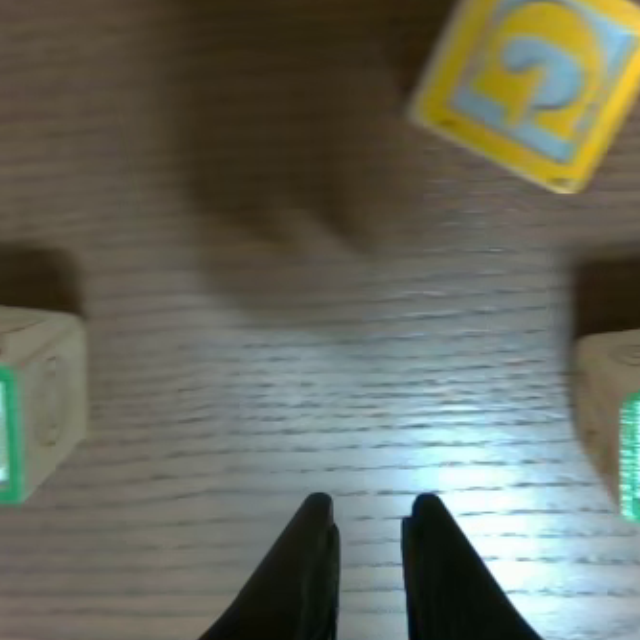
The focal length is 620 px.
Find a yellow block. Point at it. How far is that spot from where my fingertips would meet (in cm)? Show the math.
Where the fingertips would meet: at (359, 529), depth ≈ 9.5 cm
Yellow block: at (550, 46), depth ≈ 9.7 cm
Ahead = object depth - fingertip depth = 9.7 - 9.5 = 0.2 cm
Right of the fingertips ≈ 3.0 cm
Down from the fingertips ≈ -7.5 cm
Distance = √(ahead² + right² + down²) = √(0.2² + 3.0² + (-7.5)²) = 8.1 cm
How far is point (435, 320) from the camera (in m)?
0.14
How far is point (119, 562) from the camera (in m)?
0.16
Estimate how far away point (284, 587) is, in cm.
6.5
